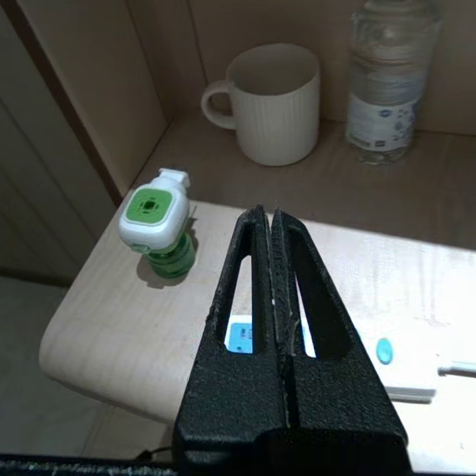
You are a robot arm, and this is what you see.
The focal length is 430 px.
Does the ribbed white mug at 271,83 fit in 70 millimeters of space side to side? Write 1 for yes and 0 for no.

0

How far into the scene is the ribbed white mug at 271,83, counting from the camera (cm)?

Its depth is about 44.8 centimeters.

